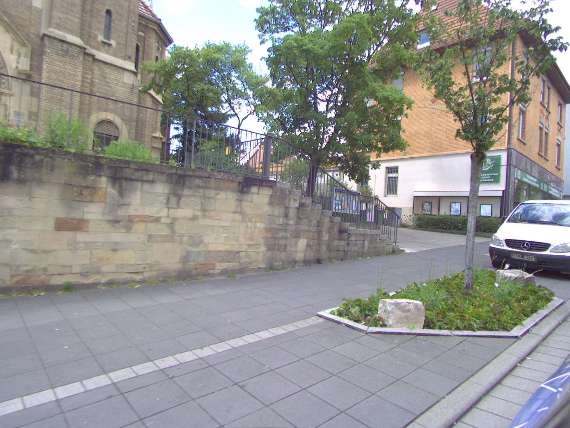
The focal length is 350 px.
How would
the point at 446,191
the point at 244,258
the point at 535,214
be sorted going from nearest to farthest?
the point at 244,258, the point at 535,214, the point at 446,191

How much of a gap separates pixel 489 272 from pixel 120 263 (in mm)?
7431

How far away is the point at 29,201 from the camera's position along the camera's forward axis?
5.08m

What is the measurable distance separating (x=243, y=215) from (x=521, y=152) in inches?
763

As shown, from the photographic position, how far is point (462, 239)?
16708 millimetres

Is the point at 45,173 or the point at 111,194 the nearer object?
the point at 45,173

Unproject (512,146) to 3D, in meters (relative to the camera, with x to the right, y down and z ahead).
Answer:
(12.22, -3.52, 19.60)

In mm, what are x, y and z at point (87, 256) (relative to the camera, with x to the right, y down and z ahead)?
(-3171, 661, 5546)

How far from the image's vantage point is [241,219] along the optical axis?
23.6 feet

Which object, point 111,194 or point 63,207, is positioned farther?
point 111,194

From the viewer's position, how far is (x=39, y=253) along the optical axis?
516cm

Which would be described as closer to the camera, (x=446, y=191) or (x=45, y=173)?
(x=45, y=173)

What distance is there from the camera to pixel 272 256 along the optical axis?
7.79 m

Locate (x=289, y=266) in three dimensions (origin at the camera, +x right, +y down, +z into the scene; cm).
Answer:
(10, 114, 807)

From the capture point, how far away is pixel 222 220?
6.95 meters

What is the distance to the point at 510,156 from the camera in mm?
19693

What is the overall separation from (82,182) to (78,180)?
0.25ft

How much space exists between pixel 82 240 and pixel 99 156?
1326mm

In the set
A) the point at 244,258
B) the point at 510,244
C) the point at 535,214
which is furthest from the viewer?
the point at 535,214

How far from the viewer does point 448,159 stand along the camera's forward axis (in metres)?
22.0

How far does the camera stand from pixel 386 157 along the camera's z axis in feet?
82.0

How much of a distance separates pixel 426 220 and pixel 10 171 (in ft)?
69.0

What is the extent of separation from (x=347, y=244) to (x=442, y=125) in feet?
53.6
